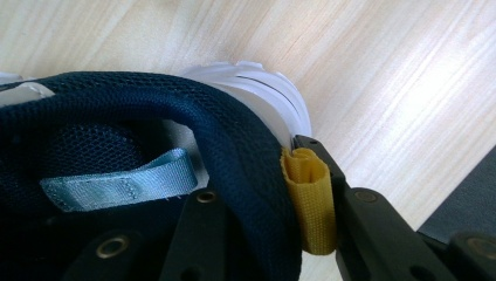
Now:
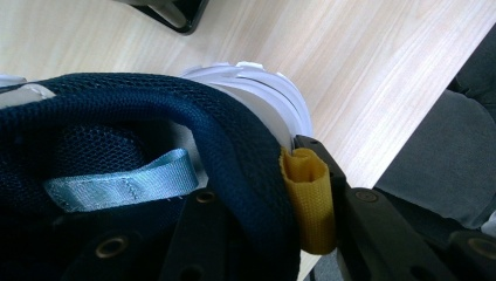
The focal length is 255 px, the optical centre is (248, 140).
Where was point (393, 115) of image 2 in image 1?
[457, 131]
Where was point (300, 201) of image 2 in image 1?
moved
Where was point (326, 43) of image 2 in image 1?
[372, 12]
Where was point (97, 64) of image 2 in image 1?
out of view
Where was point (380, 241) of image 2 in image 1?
on the gripper
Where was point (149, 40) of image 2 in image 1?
out of view
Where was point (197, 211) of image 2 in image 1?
on the gripper
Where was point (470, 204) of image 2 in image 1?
out of view
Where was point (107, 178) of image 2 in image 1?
moved
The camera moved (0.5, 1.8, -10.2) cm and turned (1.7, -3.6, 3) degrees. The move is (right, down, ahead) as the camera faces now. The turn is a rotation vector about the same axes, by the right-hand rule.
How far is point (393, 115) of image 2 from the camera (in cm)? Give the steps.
Same point in image 1: (457, 131)
Lens distortion: small
Without the rotation = (457, 131) rotated by (-1.7, 3.6, -3) degrees = (484, 126)
Shift in x = 484 - 393 = 91 px
Pixels from centre = 484 - 248 = 236 px
Depth = (focal length × move right - pixels from centre × move ahead) / shift = (255 × 0.5 - 236 × (-10.2)) / 91 = (127.5 - (-2407.2)) / 91 = 2534.7 / 91 = 27.9 cm
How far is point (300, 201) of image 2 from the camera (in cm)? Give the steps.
Same point in image 1: it moved, so can't triangulate
Depth ≈ 7.1 cm
